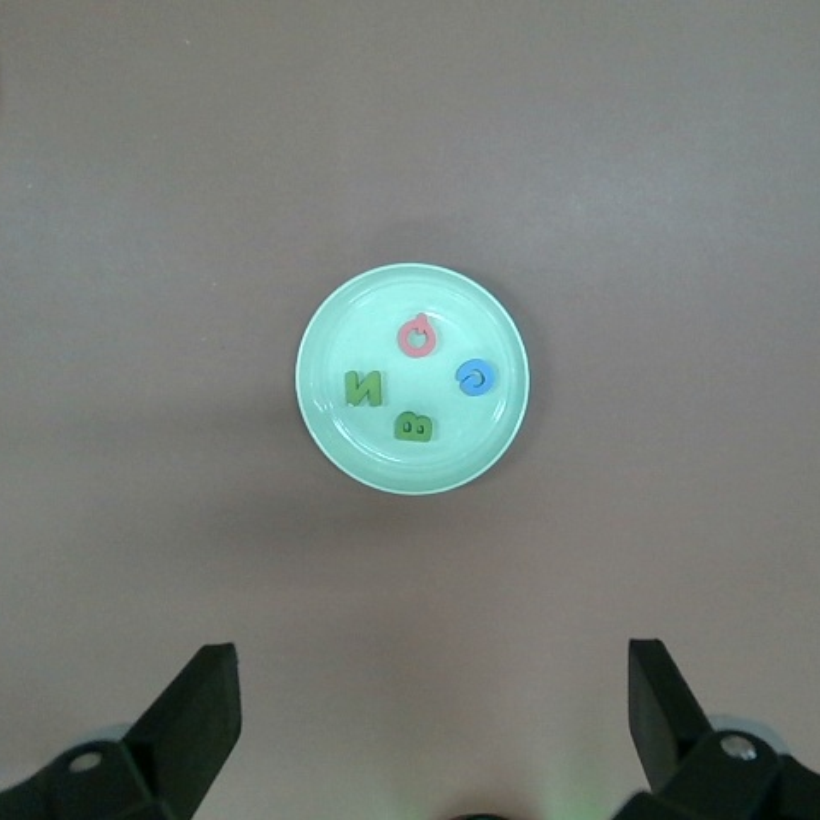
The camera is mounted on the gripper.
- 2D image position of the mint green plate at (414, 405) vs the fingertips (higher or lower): higher
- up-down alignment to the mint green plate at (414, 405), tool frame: up: 1.7 cm
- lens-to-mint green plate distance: 58.5 cm
